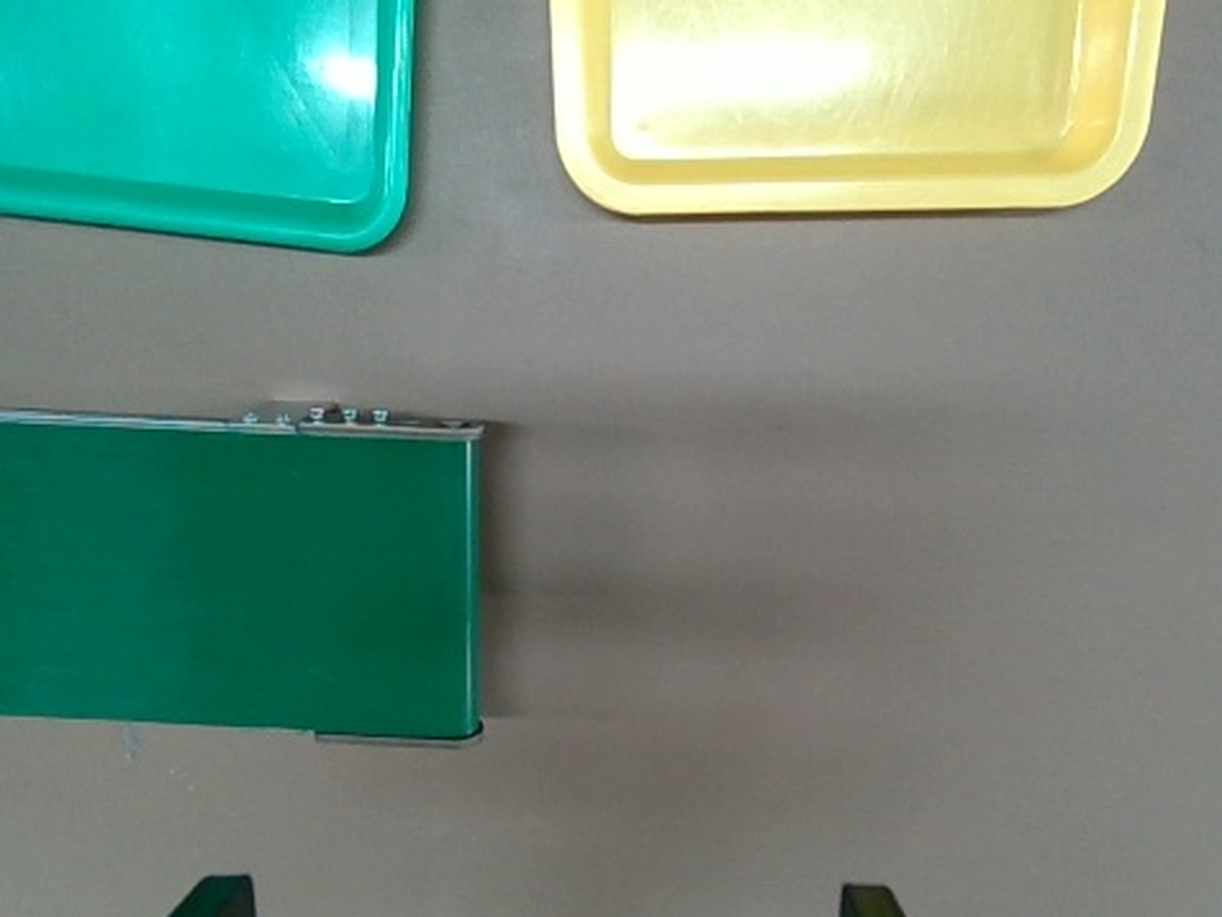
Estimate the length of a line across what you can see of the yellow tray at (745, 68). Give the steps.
True size ≈ 26.3 cm
Edge pixels: (555, 70), (1153, 70)
Size in the image = 1153 − 555 = 598 px
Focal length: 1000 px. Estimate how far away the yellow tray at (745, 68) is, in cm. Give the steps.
Depth = focal length × true size / size in the image = 1000 × 26.3 / 598 = 44.0 cm
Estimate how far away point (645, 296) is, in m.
0.49
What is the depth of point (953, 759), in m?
0.56
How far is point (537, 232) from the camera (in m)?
0.48
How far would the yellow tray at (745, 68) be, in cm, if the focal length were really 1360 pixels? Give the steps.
Depth = focal length × true size / size in the image = 1360 × 26.3 / 598 = 59.8 cm
